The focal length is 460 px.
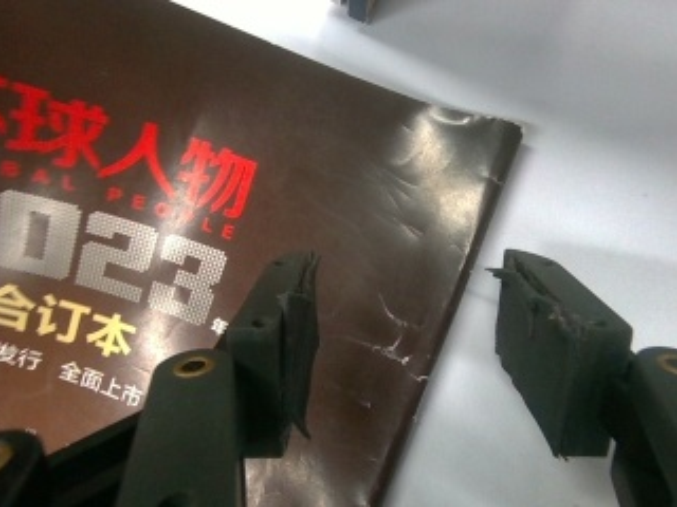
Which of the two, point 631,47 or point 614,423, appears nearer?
point 614,423

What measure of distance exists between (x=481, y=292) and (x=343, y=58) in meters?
0.088

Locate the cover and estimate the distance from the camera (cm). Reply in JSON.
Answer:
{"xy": [235, 212], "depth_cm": 11.6}

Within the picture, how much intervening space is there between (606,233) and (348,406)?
7.3 centimetres

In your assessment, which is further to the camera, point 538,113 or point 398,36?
point 398,36

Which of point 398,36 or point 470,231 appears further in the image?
point 398,36

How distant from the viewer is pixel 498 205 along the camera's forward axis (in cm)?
11.5

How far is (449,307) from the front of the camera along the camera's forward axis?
0.108m

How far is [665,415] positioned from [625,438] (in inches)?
0.40

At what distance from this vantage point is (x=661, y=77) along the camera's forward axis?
107mm

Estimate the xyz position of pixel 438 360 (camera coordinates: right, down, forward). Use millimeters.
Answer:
(25, 26, 112)

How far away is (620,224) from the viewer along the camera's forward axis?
103mm

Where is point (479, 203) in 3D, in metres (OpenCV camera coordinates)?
(0.034, -0.012, 0.108)

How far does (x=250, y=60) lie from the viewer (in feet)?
0.386

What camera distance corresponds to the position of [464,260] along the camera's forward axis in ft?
0.351

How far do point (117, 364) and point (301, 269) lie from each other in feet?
0.219

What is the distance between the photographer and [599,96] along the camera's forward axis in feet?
0.369

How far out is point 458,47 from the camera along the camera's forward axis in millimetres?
132
